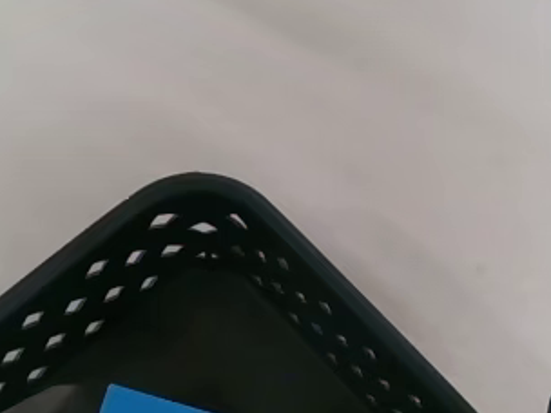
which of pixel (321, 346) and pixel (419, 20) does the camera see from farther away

pixel (419, 20)

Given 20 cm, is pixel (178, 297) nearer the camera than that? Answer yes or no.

no

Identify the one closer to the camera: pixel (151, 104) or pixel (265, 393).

pixel (265, 393)

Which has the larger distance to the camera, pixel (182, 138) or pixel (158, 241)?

pixel (182, 138)

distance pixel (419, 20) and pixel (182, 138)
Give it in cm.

11.0 cm

